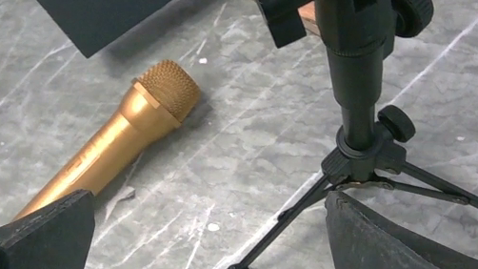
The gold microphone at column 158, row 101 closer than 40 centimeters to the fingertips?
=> yep
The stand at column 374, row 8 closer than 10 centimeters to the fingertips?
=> yep
